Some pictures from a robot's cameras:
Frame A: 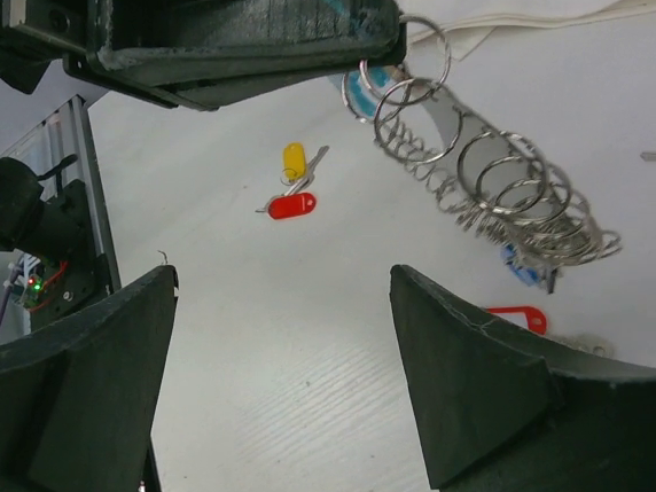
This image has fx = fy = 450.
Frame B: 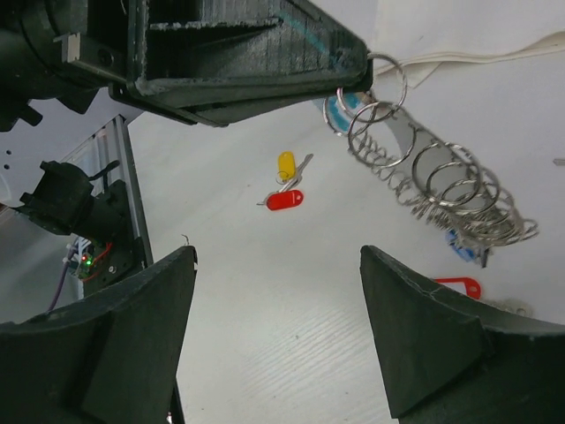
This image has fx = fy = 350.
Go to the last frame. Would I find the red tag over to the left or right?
Right

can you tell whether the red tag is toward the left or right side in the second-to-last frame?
Right

